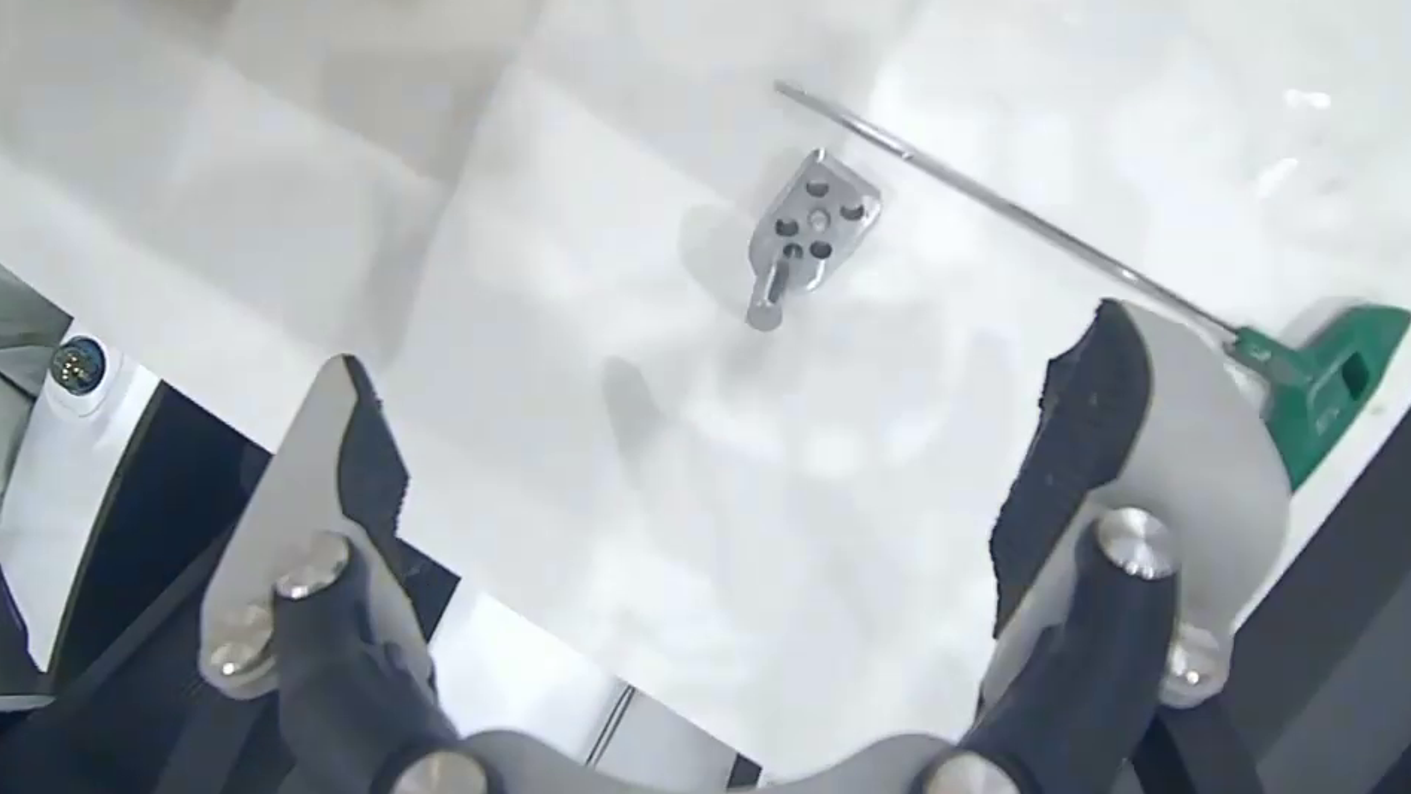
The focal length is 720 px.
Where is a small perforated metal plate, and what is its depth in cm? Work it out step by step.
Pixel: (810, 233)
Edge pixels: (747, 310), (854, 173)
Size in the image = √((854 − 747)² + (310 − 173)²) = 174 px
Actual size ≈ 5.0 cm
Distance from the camera = focal length × actual size / size in the image = 720 × 5.0 / 174 = 20.7 cm
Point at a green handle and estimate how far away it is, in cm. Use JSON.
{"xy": [1337, 367], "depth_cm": 18.3}
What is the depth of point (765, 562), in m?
0.238
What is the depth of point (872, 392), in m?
0.224
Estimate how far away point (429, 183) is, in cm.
24.2
